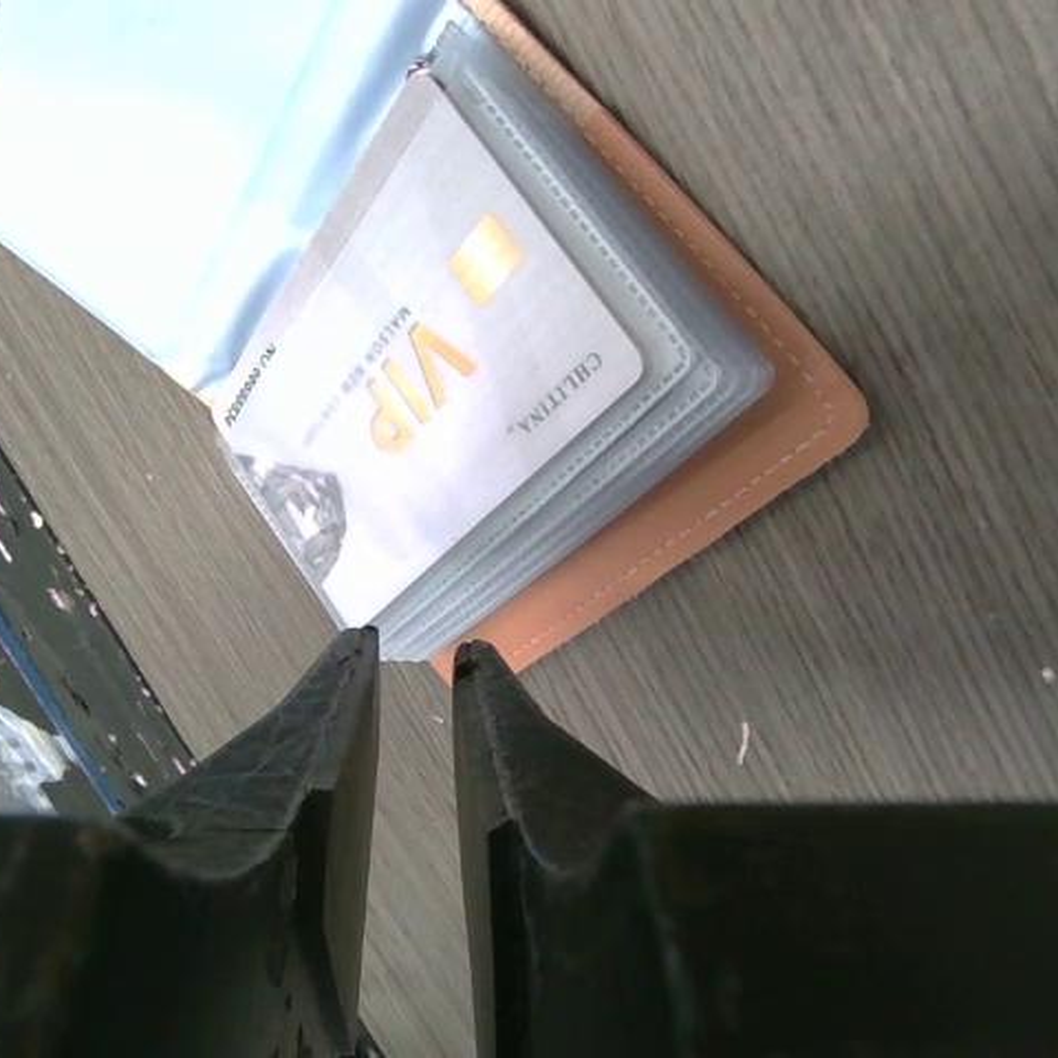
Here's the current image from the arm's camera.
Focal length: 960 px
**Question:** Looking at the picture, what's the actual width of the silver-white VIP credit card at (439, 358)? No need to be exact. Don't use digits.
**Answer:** two inches

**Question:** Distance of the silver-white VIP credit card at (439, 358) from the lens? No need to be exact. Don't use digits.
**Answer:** six inches

